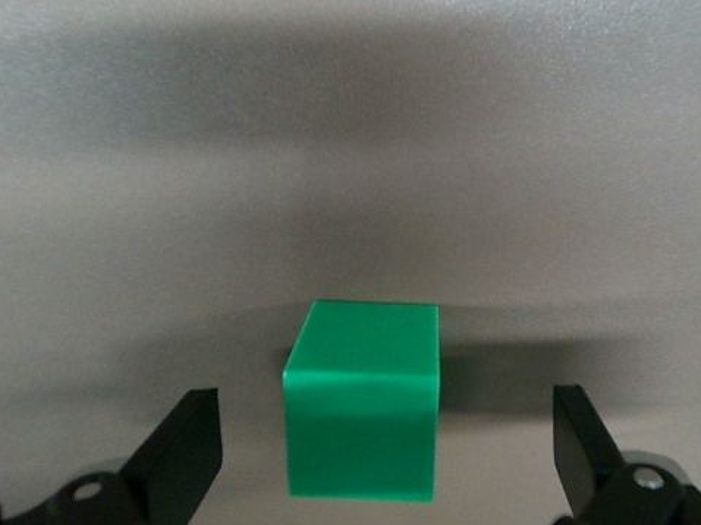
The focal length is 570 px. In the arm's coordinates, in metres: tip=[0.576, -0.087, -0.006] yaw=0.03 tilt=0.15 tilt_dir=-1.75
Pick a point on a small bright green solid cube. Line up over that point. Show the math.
Small bright green solid cube: pixel (364, 364)
Where the gripper would land: (387, 396)
Error right in the picture ≈ -0.002 m
Error up in the picture ≈ 0.026 m
Picture right, in the arm's axes = (cos(yaw), sin(yaw)) = (cos(0.03), sin(0.03)) = (1.000, 0.030)
Picture up, in the arm's axes = (-sin(yaw), cos(yaw)) = (-0.030, 1.000)
Move = error right × picture right + error up × picture up = -0.002 × (1.000, 0.030) + 0.026 × (-0.030, 1.000) = (-0.003, 0.026) m
New position = tip + move = (0.576, -0.087) + (-0.003, 0.026) = (0.573, -0.061) m
Length of the move = √((-0.003)² + 0.026²) = 0.026 m
Already lined up (within 0.02 m)? 0.026 ≥ 0.02, so no
